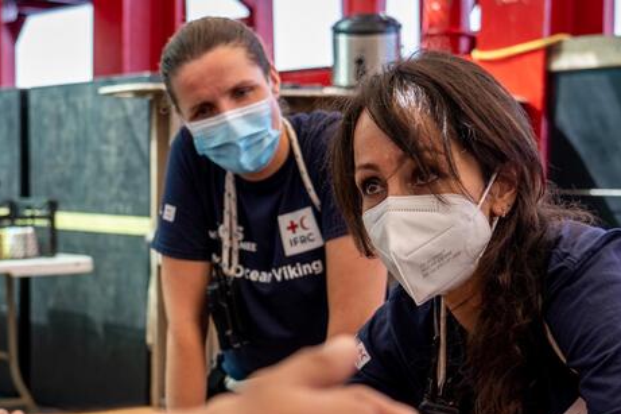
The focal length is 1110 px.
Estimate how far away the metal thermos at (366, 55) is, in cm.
468.0
